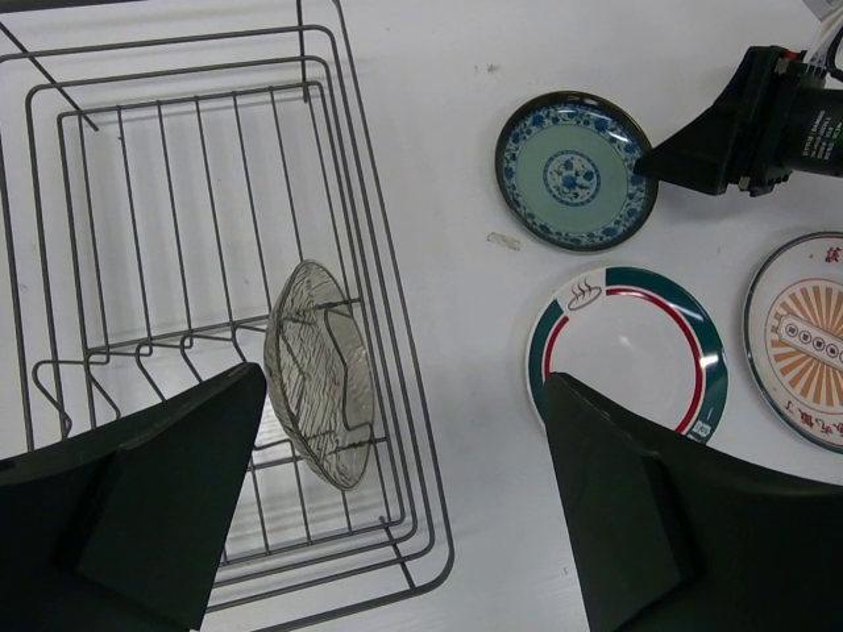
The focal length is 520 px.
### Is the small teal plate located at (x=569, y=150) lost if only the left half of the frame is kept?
Yes

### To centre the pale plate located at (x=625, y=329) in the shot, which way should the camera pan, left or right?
Right

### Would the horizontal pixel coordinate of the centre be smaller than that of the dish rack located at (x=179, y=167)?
No

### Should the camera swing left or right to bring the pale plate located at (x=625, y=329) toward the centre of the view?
Right

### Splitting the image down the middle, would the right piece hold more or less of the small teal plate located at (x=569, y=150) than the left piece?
More

